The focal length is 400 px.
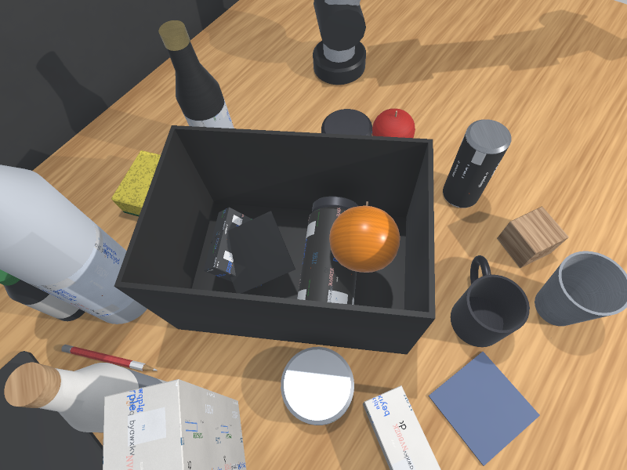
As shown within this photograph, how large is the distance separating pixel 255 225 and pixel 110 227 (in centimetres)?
25.7

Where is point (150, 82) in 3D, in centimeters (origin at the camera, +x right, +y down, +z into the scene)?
(-30.4, -28.4, 75.2)

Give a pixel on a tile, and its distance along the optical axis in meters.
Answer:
(258, 253), 0.511 meters

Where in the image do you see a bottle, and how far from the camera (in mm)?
(193, 81), 504 mm

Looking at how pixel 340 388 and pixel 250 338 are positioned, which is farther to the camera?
pixel 250 338

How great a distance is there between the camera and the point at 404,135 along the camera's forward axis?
23.69 inches

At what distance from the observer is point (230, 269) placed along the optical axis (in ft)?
1.67

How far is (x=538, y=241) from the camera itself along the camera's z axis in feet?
1.67

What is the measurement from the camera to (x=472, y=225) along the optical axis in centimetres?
57.9

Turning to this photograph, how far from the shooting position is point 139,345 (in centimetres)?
53.1

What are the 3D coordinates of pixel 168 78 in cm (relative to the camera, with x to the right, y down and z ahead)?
(-27.0, -29.2, 75.4)

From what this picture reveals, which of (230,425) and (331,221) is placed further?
(331,221)

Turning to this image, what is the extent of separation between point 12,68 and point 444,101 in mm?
660

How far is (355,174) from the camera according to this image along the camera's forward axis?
0.51 metres

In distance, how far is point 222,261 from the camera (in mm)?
503

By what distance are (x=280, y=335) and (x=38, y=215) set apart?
0.28m

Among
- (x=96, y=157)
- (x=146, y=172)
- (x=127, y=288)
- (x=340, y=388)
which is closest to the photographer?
(x=127, y=288)

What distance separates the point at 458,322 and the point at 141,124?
1.979 feet

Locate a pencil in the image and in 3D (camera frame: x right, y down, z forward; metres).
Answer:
[106,358], at (-0.264, 0.158, 0.517)

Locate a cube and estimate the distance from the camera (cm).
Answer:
(531, 236), 51.1 cm

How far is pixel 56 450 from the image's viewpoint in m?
0.47
